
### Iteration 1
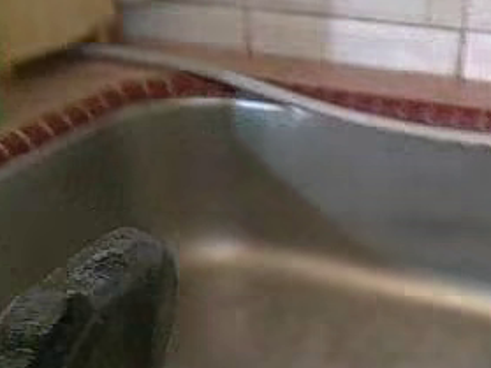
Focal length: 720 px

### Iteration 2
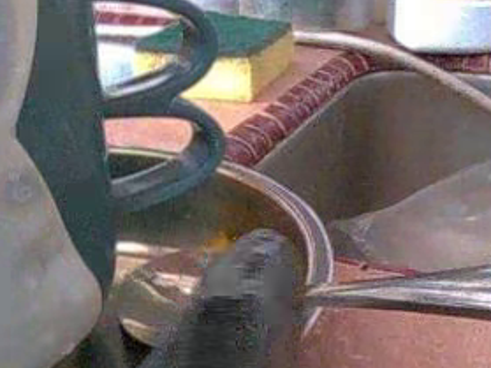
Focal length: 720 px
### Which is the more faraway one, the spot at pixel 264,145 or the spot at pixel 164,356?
spot at pixel 264,145

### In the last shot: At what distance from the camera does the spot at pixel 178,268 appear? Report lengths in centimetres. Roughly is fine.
19

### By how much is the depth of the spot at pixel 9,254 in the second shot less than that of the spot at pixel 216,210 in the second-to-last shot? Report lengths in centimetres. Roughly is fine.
45

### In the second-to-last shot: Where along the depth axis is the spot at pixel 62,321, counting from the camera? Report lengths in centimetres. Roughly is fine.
7

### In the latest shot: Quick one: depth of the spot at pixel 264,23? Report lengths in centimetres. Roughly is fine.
44

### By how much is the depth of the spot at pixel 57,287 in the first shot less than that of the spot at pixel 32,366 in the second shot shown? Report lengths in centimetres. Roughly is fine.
7

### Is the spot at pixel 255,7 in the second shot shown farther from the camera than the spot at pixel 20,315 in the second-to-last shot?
yes

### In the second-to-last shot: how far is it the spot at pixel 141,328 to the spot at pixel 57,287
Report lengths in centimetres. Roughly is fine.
1

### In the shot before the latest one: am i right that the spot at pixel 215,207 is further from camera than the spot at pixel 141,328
yes

